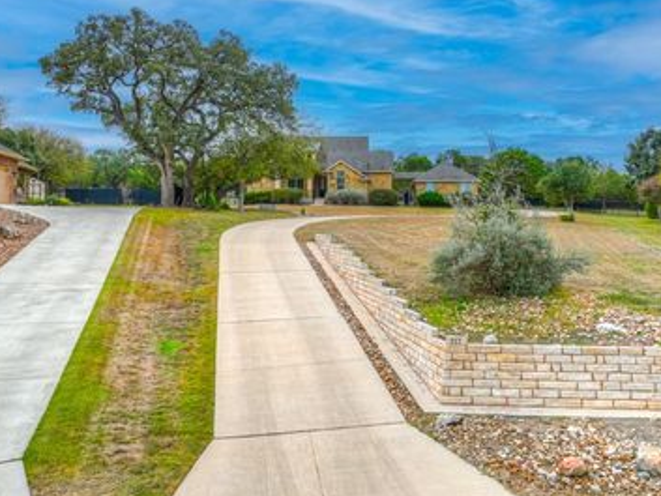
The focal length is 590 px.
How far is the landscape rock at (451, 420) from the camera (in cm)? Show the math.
Opposite edges: (435, 422), (463, 420)
Real size ≈ 29.2 cm
Size in pixels = √((463 − 435)² + (422 − 420)²) = 28 px
Distance from the camera = focal length × real size / size in pixels = 590 × 29.2 / 28 = 615.3 cm
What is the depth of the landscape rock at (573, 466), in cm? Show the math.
Opposite edges: (557, 467), (589, 467)
Real size ≈ 28.5 cm
Size in pixels = 589 − 557 = 32 px
Distance from the camera = focal length × real size / size in pixels = 590 × 28.5 / 32 = 525.5 cm
